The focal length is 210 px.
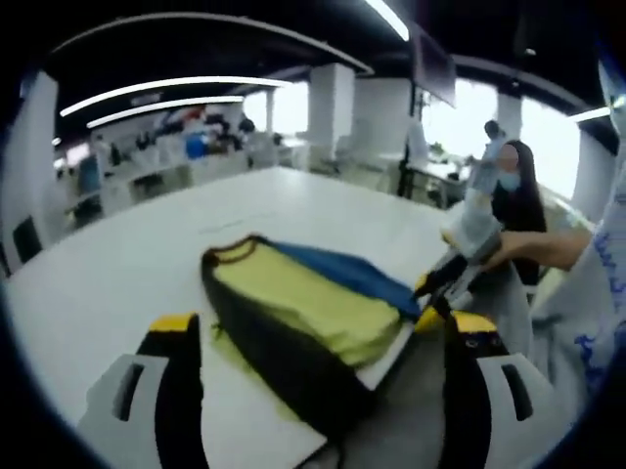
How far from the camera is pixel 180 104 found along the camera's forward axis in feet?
12.611

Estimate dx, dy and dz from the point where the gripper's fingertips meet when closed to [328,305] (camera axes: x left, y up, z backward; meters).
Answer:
(-0.016, -0.079, -0.213)

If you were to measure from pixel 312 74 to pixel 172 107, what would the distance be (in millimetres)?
3745

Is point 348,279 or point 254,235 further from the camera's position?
point 254,235

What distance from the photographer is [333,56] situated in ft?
10.863

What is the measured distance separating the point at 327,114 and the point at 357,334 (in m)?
4.755

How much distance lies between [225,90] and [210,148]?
390.1 centimetres

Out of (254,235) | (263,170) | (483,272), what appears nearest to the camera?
(483,272)

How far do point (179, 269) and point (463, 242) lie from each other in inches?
21.56

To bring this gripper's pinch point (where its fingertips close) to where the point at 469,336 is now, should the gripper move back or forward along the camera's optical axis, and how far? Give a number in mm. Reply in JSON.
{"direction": "back", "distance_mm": 55}

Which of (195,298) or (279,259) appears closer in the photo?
(195,298)

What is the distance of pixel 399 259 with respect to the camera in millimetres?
487

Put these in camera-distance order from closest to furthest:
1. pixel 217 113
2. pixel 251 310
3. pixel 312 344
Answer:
1. pixel 312 344
2. pixel 251 310
3. pixel 217 113

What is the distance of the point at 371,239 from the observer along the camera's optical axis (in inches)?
22.38

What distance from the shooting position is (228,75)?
148.85 inches

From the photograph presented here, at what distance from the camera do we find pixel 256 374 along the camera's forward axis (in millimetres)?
223

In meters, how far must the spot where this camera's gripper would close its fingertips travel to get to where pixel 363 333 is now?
0.187

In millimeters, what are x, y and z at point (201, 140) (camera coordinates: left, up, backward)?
(1445, 1082, -2082)

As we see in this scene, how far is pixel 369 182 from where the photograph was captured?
12.928 feet

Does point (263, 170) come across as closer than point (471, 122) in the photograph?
Yes

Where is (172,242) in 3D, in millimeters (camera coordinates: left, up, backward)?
(431, -41, -497)

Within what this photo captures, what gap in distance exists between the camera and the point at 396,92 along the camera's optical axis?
12.894 ft

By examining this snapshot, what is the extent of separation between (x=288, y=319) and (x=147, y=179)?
4.994 m

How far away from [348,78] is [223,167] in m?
3.714

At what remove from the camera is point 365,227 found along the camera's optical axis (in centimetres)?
63.3

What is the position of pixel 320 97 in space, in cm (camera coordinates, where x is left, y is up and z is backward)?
(0.2, 302.9, -411.9)

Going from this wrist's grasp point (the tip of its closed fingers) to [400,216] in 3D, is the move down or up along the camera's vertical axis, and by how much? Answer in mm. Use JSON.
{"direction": "up", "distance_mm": 96}
